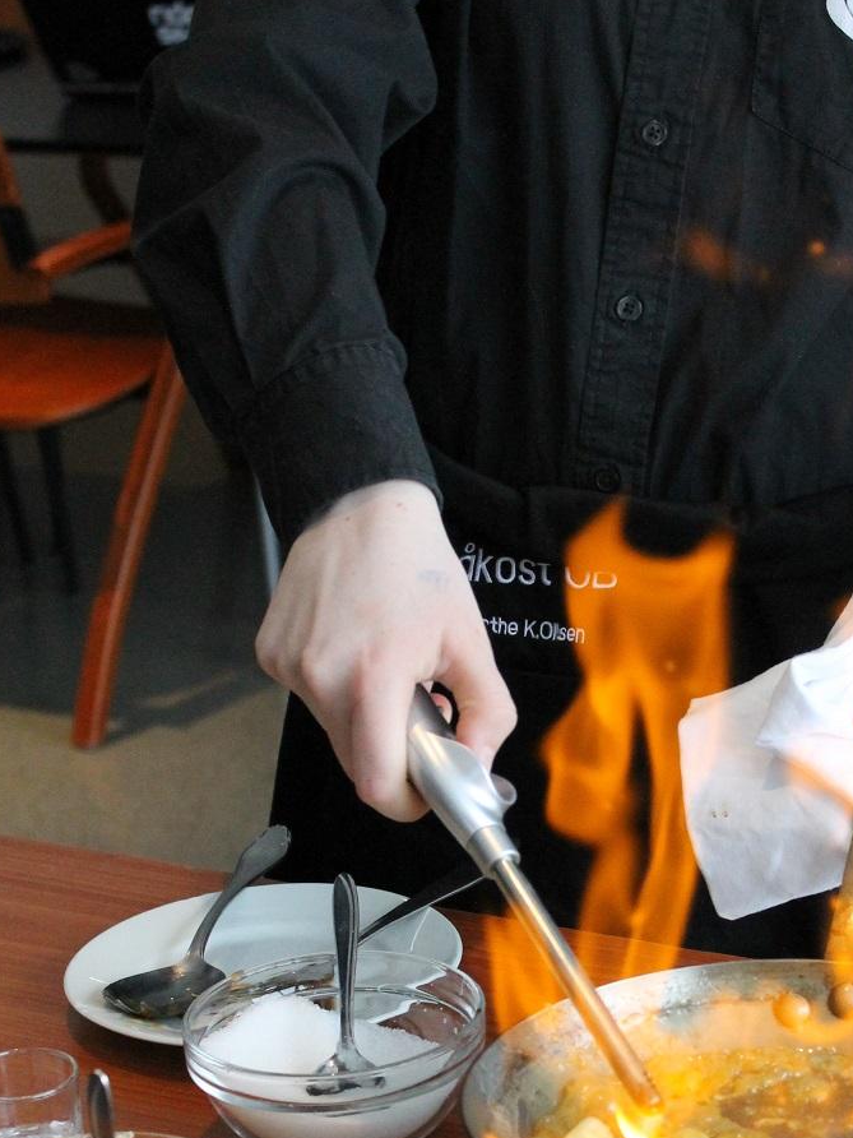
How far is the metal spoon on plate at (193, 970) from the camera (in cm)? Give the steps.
Opposite edges: (111, 1008), (289, 832)
Real span ≈ 12.0 cm
Span in pixels = sqrt((289 - 111)^2 + (1008 - 832)^2) = 250 px
Focal length ≈ 4040 px
Distance from the camera = focal length * real span / span in pixels = 4040 * 12.0 / 250 = 193.9 cm
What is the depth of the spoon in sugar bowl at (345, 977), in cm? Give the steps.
Opposite edges: (346, 875), (323, 1092)
Real span ≈ 10.1 cm
Span in pixels = sqrt((346 - 323)^2 + (1092 - 875)^2) = 218 px
Distance from the camera = focal length * real span / span in pixels = 4040 * 10.1 / 218 = 187.2 cm
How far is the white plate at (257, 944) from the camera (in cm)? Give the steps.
Opposite edges: (80, 1017), (443, 914)
Real span ≈ 18.8 cm
Span in pixels = sqrt((443 - 80)^2 + (1017 - 914)^2) = 377 px
Distance from the camera = focal length * real span / span in pixels = 4040 * 18.8 / 377 = 201.5 cm
